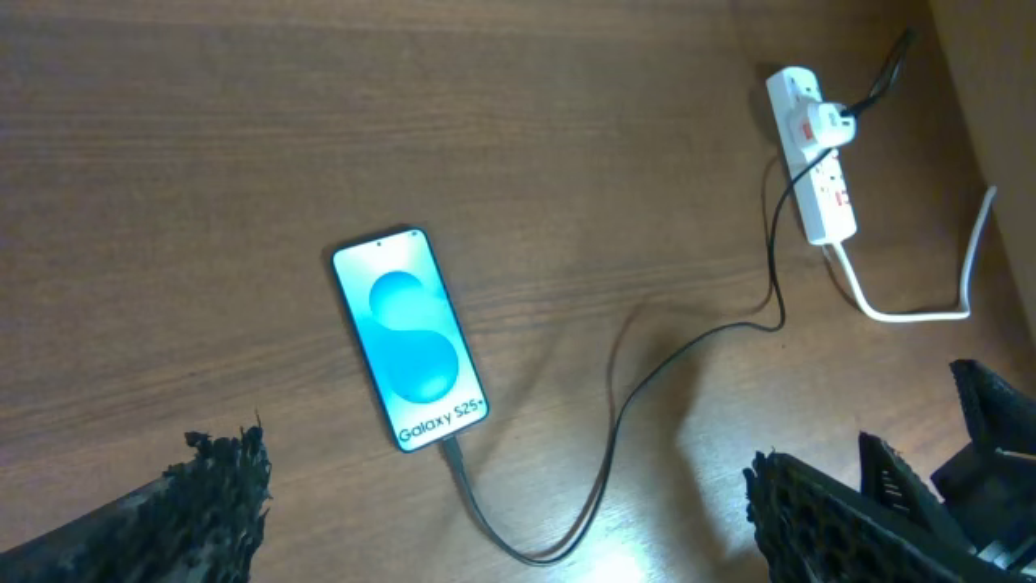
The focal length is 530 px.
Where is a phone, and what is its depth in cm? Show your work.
Location: (386, 268)
Opposite edges: (374, 238), (446, 436)
Size in pixels = √((446 − 374)² + (436 − 238)²) = 211 px
Real size ≈ 15.9 cm
Depth = focal length × real size ÷ size in pixels = 530 × 15.9 ÷ 211 = 39.9 cm
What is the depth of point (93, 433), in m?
0.318
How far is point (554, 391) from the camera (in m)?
0.445
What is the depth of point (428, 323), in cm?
40.3
